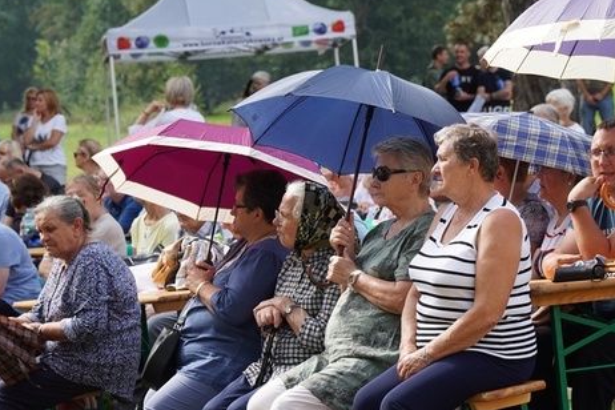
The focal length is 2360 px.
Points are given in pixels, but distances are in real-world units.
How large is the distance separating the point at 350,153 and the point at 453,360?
197 centimetres

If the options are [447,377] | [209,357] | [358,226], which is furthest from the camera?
[358,226]

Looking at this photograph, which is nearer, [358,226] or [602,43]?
[602,43]

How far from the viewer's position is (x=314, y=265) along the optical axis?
9430mm

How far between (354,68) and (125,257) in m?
4.43

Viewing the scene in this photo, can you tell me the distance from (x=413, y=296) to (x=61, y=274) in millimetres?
2505

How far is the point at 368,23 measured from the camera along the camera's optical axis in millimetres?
77215

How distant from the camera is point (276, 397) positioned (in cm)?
882

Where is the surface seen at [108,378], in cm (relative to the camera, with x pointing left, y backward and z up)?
(88, -1045, -77)

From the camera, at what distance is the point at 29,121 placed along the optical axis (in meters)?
28.0

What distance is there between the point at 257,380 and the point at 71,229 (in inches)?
53.4

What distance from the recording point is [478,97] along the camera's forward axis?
25.9 m

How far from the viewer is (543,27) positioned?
29.6 feet

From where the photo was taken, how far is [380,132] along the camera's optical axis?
9928 millimetres

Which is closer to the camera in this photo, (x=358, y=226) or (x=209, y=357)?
(x=209, y=357)

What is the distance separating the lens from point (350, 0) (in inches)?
3000

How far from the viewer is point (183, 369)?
9819 mm

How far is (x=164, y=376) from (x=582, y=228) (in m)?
2.00

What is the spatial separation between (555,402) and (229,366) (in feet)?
4.44

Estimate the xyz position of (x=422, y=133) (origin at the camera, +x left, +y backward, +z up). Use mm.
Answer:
(-476, -9729, 294)

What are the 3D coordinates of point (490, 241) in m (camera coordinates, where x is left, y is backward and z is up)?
(-0.63, -8.09, -0.13)

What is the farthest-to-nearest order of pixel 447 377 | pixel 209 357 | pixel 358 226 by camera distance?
pixel 358 226
pixel 209 357
pixel 447 377
